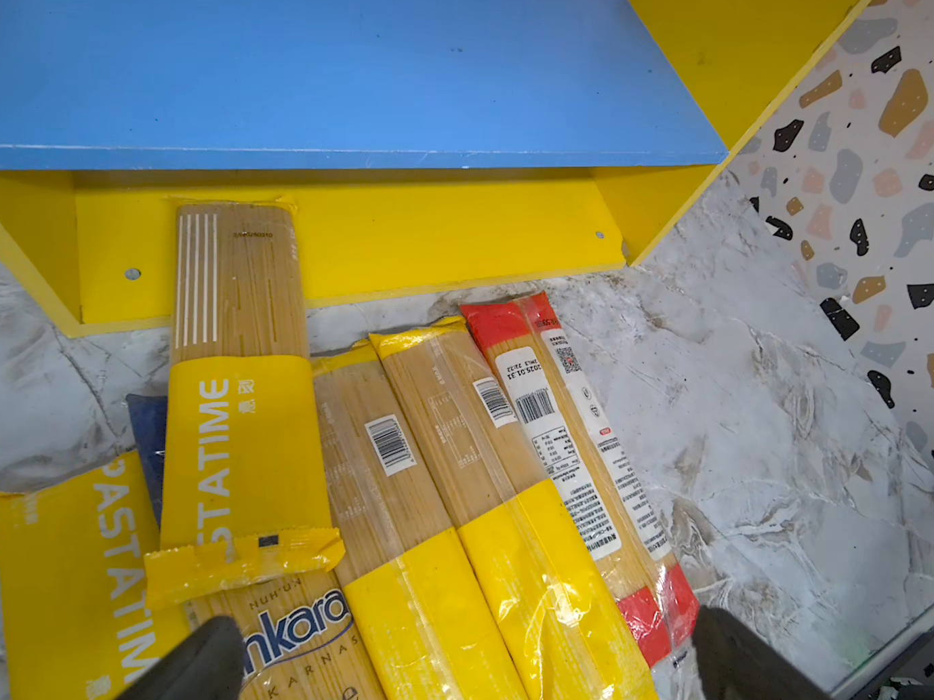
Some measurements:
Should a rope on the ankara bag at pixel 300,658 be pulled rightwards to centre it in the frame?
Yes.
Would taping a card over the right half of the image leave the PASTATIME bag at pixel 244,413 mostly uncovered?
Yes.
